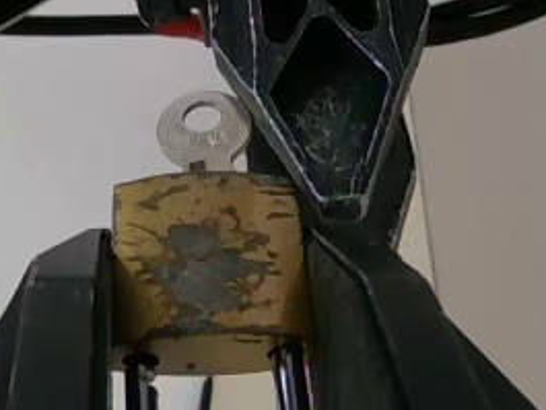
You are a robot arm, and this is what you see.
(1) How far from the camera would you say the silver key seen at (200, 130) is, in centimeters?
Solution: roughly 10.7 centimeters
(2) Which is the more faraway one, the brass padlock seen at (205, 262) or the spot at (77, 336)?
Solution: the brass padlock seen at (205, 262)
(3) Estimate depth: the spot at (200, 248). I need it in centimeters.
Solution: roughly 9.5 centimeters
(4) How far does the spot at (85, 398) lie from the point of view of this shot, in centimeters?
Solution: roughly 6.5 centimeters
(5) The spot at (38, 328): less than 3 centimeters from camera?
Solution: no
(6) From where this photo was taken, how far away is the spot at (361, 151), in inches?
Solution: roughly 4.1 inches
